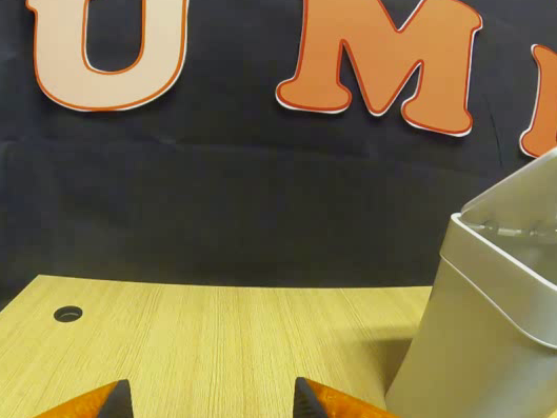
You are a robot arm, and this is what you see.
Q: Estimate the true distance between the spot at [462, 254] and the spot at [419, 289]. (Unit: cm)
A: My estimate is 46.5 cm.
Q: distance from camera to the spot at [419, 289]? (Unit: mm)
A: The camera is 706 mm from the spot at [419, 289].
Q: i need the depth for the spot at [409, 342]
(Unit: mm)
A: I'd say 540 mm.
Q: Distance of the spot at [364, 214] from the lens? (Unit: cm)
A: Around 60.1 cm.
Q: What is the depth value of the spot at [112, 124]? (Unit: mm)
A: Looks like 462 mm.
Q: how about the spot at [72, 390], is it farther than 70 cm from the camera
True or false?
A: false
